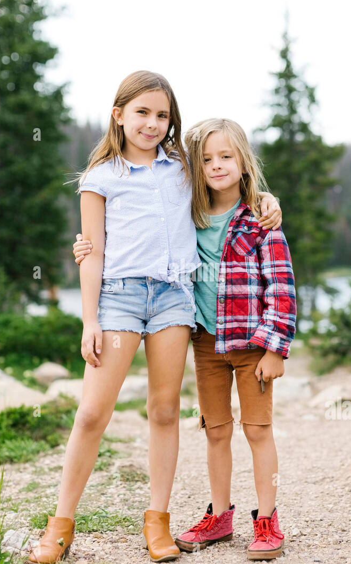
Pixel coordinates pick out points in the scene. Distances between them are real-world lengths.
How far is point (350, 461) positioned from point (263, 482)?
1668mm

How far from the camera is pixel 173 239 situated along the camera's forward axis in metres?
2.77

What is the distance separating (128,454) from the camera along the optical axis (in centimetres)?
465

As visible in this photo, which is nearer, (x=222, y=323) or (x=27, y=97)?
(x=222, y=323)

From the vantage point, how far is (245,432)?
2.86 m

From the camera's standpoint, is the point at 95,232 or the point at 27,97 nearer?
the point at 95,232

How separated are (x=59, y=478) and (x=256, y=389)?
1.87 meters

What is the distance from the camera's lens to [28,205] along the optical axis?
1382 cm

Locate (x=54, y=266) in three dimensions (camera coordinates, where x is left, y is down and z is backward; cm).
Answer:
(282, -36, -1450)

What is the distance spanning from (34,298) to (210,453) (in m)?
12.1

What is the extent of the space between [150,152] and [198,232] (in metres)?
0.44

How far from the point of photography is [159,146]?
2.94 metres

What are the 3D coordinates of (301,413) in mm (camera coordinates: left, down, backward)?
(-1310, 1368, -6351)

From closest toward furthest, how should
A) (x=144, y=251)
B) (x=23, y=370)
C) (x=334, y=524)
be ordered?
(x=144, y=251)
(x=334, y=524)
(x=23, y=370)

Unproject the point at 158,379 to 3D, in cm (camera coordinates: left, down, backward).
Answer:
(8, 44, -278)

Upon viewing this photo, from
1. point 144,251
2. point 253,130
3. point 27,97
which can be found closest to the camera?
point 144,251

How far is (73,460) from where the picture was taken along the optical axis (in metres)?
2.66

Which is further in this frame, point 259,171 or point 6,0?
point 6,0

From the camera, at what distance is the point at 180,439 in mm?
5133

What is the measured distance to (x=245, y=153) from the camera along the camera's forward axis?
114 inches

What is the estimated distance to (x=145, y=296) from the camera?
272 cm

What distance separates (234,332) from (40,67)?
43.6 ft

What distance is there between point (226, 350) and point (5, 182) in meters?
12.3
